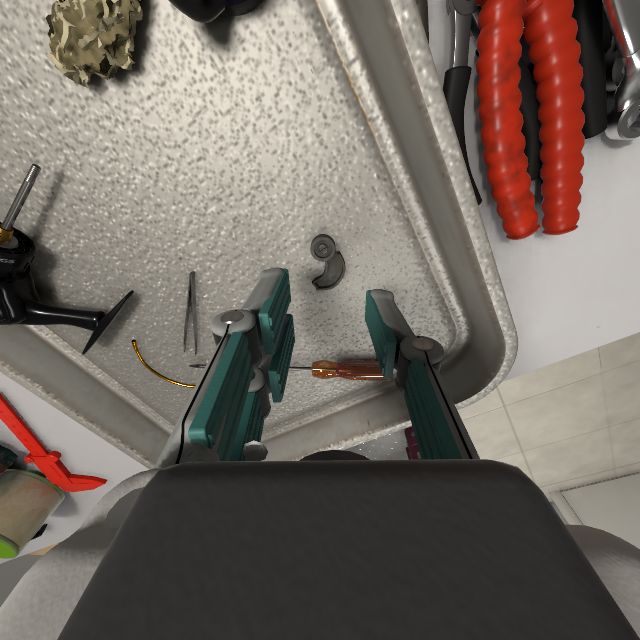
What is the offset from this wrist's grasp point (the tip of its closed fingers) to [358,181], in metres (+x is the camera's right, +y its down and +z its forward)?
(0.017, -0.078, 0.018)

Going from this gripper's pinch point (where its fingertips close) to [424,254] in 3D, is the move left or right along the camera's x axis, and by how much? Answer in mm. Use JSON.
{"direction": "right", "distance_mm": 61}

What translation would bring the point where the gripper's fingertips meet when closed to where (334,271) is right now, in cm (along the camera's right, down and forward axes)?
(0.5, -3.2, 4.2)

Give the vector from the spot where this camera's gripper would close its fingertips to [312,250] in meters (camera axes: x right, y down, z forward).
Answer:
(-0.009, -0.043, 0.031)

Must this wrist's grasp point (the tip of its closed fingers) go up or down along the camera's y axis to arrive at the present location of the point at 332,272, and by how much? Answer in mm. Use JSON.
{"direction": "up", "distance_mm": 32}

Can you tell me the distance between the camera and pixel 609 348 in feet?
3.664

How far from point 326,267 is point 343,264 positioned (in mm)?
11

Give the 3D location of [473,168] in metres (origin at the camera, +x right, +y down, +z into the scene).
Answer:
(0.083, -0.082, 0.148)

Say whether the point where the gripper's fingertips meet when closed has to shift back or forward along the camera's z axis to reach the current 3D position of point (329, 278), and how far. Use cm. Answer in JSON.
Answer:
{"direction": "forward", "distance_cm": 4.5}

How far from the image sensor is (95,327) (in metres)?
0.187

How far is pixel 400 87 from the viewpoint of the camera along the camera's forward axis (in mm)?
116

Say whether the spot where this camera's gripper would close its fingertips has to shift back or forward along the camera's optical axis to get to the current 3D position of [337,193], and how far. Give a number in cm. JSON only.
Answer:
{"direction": "forward", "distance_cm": 2.2}

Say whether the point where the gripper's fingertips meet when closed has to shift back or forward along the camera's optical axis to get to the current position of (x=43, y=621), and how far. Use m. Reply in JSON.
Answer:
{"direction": "back", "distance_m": 0.103}

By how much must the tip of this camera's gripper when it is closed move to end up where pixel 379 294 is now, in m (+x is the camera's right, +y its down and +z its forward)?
(0.025, -0.014, 0.002)

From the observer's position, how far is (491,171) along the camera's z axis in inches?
5.10

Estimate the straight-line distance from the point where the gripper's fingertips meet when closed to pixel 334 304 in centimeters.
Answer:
5.9

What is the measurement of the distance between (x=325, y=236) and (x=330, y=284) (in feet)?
0.106

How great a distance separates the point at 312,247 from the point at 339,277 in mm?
26

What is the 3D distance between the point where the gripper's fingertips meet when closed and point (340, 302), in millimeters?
59

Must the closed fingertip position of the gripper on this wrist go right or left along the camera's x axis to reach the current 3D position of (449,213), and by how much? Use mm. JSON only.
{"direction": "right", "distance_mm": 61}
